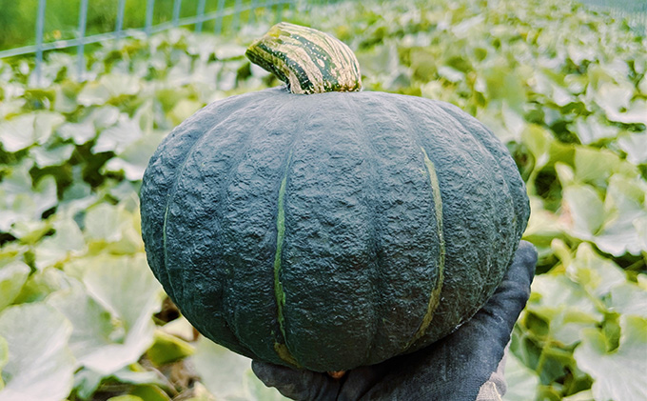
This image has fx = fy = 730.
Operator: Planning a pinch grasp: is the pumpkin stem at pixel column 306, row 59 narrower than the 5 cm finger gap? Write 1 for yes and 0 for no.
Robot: 1
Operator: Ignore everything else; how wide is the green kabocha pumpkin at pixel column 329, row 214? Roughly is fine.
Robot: 18 cm.
